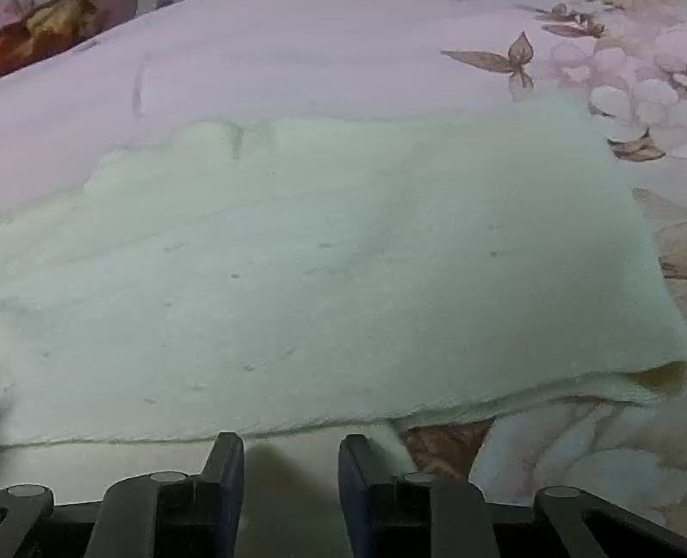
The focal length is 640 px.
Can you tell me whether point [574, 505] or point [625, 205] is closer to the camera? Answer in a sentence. Between point [574, 505] and point [625, 205], the lens is nearest to point [574, 505].
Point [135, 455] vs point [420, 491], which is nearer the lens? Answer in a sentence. Comparing how far point [135, 455] and point [420, 491] are from the camera, the nearer is point [420, 491].
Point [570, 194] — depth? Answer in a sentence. The camera sees point [570, 194] at a depth of 21.6 centimetres.
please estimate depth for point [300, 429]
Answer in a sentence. Point [300, 429] lies at roughly 17.0 centimetres from the camera.
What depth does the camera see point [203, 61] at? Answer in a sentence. The range from the camera to point [203, 61] is 36.5 centimetres.
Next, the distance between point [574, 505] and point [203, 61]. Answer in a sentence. The estimated distance from point [203, 61] to point [574, 505] is 34.6 centimetres.
